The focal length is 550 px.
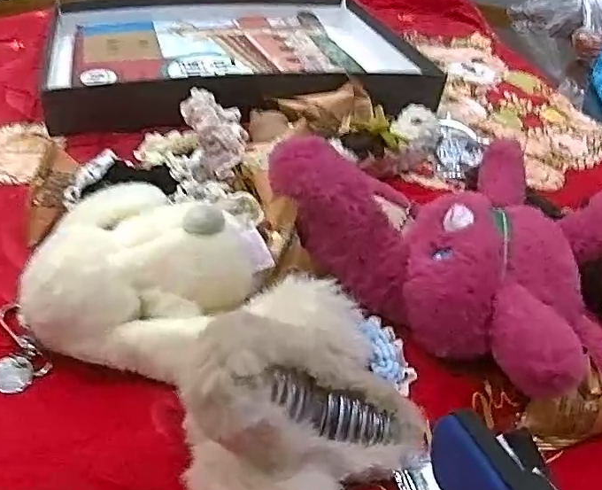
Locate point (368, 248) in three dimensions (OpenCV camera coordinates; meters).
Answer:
(0.031, 0.002, 0.244)

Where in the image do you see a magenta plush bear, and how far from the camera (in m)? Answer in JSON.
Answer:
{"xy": [488, 276], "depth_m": 0.223}

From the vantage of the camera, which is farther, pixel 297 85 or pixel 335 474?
pixel 297 85

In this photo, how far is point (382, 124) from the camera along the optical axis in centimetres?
33.1

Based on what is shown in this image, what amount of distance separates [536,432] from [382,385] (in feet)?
0.288

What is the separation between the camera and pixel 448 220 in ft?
0.800

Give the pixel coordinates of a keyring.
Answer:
[14, 369]

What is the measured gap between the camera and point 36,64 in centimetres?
42.7

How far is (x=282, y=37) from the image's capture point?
51.1 cm

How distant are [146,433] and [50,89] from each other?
0.237 meters

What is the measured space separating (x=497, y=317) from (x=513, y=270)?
0.025 metres

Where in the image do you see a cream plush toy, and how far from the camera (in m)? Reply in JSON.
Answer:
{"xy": [187, 312], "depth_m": 0.213}

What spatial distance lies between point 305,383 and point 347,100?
0.236 m

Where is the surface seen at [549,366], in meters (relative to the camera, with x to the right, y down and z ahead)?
(0.096, 0.044, 0.188)

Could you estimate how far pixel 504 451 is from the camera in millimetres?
93

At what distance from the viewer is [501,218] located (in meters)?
0.245

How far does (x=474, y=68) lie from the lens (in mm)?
543

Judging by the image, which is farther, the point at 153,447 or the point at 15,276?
the point at 15,276

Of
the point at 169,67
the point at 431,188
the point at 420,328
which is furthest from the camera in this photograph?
the point at 169,67

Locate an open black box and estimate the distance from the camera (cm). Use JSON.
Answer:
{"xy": [240, 55], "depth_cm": 46.4}

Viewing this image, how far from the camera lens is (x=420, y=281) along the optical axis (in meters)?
0.234
